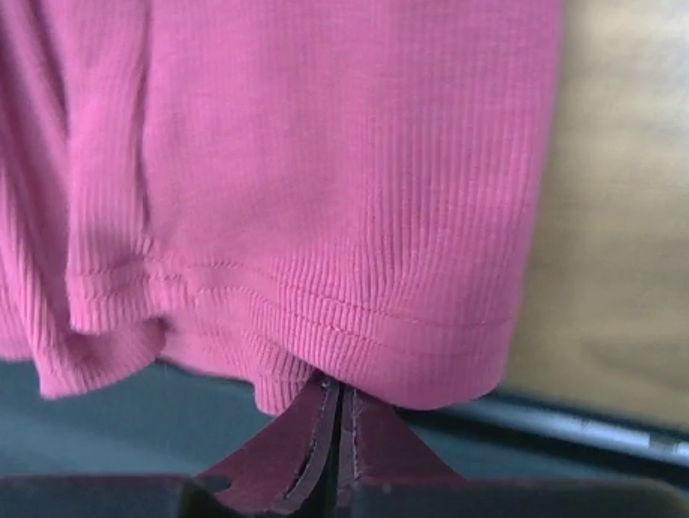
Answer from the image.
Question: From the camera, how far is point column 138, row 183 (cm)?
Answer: It's 13.7 cm away.

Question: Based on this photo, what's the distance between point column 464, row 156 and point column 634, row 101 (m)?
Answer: Close to 0.031 m.

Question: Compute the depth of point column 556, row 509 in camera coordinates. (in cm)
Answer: Looks like 3.1 cm.

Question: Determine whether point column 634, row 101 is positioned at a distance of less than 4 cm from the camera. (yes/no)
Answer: No

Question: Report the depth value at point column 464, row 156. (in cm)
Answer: Looks like 11.0 cm.

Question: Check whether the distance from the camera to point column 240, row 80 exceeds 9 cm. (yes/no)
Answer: Yes

